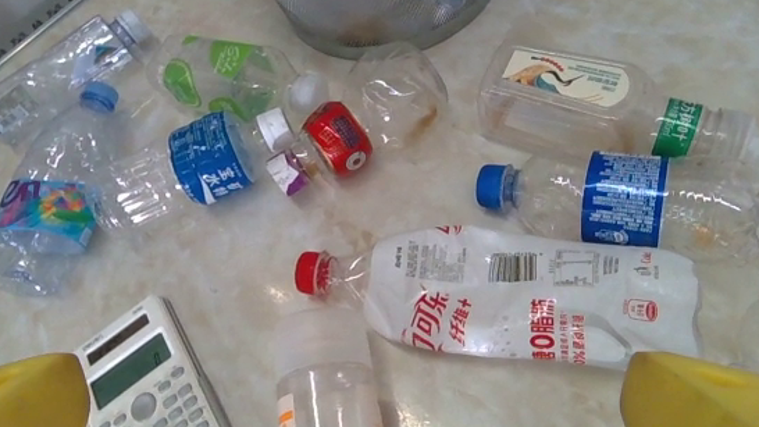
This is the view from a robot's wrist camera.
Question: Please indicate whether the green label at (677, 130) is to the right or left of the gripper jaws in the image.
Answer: Right.

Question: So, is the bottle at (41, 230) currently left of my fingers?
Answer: Yes.

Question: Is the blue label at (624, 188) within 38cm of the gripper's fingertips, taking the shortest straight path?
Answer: Yes.

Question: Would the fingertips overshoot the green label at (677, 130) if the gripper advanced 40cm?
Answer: Yes.

